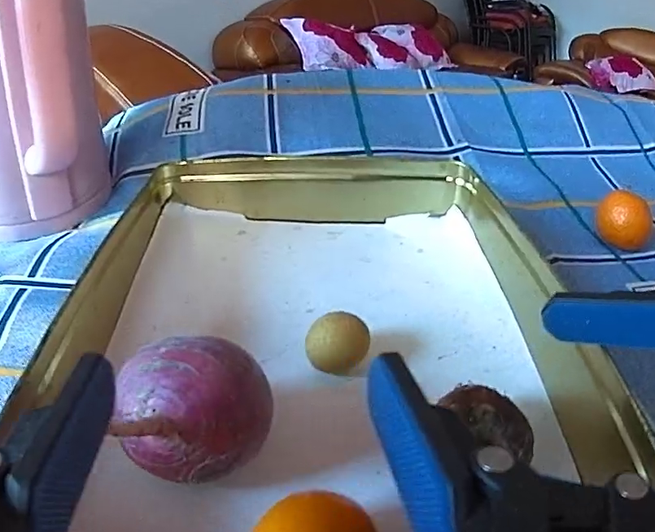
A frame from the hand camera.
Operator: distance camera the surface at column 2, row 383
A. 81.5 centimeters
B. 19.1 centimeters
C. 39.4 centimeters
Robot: B.
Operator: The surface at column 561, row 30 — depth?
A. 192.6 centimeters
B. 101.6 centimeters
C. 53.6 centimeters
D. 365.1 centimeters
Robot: D.
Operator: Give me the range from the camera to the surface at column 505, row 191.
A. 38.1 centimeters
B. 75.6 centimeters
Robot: A.
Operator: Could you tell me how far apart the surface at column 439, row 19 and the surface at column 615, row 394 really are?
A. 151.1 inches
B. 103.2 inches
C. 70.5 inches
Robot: A.
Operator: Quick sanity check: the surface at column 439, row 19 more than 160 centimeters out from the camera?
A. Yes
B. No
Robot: A.
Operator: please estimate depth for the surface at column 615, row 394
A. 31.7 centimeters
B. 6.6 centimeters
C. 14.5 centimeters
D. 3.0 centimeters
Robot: C.
